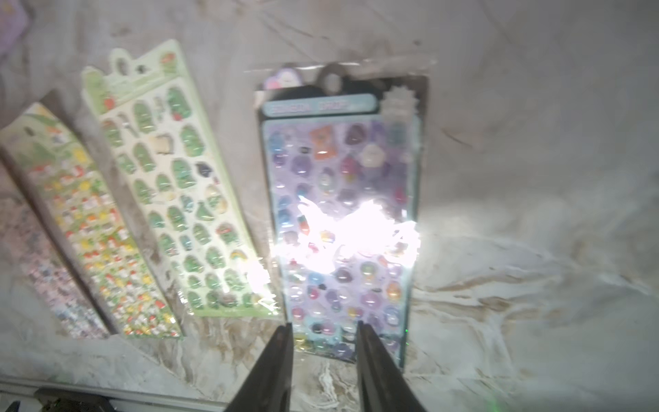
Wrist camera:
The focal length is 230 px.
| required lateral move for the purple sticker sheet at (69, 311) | Left |
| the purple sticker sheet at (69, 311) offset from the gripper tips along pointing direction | 0.135 m |
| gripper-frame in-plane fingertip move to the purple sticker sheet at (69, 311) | Left: 0.317 m and down: 0.149 m |
